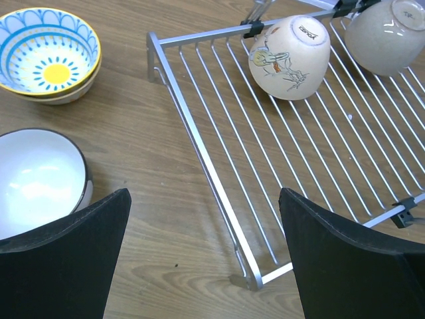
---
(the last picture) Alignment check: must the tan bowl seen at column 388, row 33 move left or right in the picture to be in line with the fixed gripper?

Left.

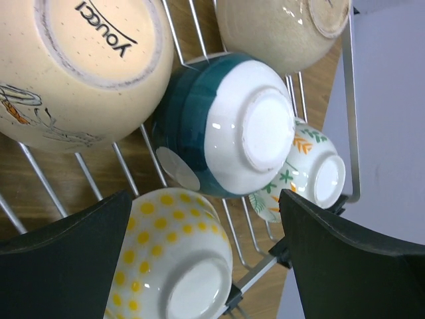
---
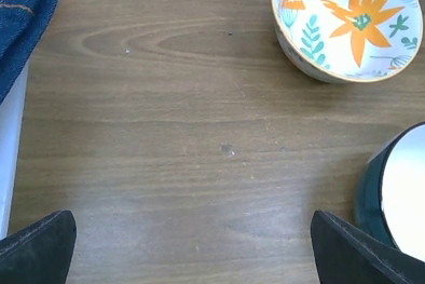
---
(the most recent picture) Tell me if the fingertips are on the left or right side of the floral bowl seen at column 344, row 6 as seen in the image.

Left.

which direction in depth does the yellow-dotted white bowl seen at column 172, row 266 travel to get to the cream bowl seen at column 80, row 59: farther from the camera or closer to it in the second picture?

Closer.

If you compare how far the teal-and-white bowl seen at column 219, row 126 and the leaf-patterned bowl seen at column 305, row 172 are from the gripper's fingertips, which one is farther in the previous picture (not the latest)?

The leaf-patterned bowl.

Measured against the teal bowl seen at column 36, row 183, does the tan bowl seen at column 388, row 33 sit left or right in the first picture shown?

Right.

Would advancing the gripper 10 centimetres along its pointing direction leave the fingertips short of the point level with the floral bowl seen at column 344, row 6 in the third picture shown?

Yes.

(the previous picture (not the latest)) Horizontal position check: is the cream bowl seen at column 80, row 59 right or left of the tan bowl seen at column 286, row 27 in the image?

Left.

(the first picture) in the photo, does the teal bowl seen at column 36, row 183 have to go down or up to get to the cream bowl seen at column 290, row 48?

Up.

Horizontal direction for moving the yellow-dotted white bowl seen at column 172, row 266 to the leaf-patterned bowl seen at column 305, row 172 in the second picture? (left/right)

Right.

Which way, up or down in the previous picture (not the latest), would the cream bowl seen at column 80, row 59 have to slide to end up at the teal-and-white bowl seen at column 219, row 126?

Down.

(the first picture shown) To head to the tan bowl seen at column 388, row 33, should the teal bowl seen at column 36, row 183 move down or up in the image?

Up.

